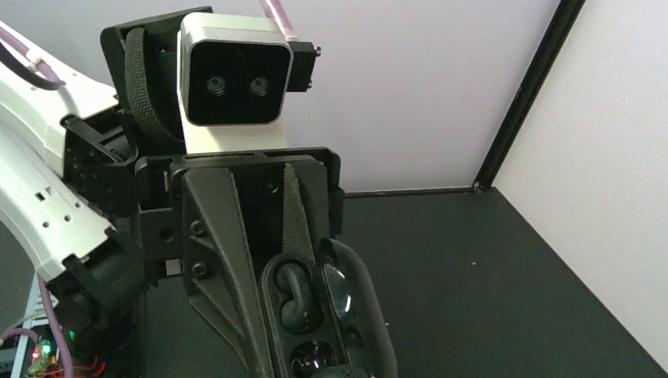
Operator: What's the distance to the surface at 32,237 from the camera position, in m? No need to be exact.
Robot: 0.40
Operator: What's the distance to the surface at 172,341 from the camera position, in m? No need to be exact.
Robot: 0.53
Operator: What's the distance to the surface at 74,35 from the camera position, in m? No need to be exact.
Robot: 0.59
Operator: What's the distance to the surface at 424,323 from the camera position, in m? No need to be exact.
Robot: 0.63
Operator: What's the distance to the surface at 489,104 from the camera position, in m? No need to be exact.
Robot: 0.89
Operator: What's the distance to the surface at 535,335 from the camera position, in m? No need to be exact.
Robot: 0.65
